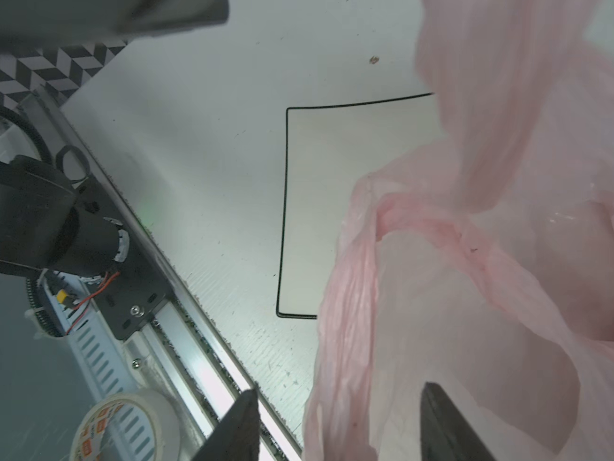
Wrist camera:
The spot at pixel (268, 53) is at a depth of 16.1 inches.
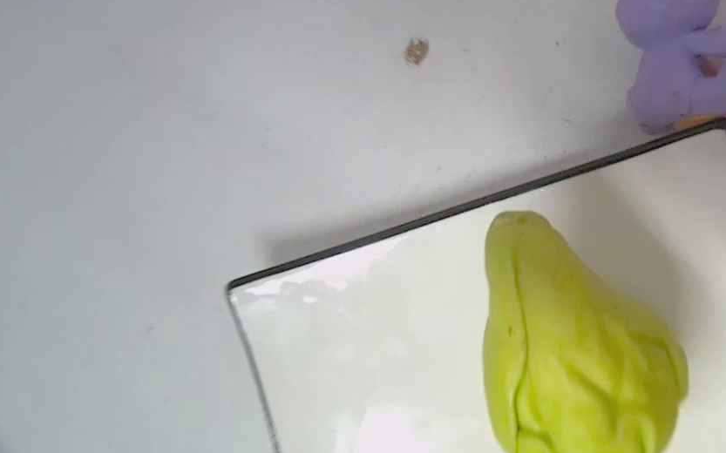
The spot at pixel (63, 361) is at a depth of 13.1 inches.
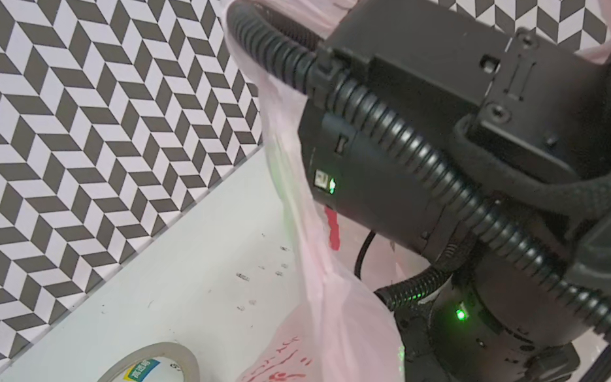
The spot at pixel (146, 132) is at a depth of 23.2 inches.
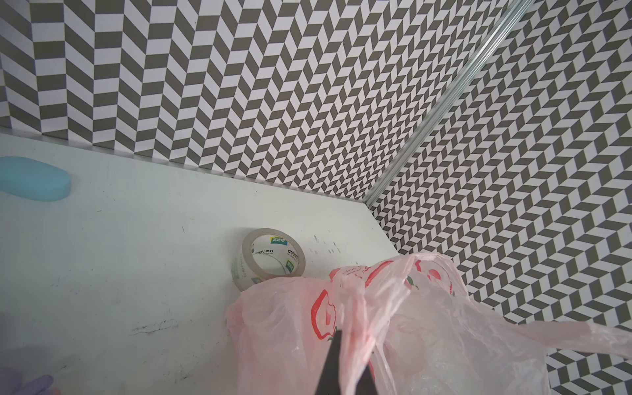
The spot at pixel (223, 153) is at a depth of 18.4 inches.
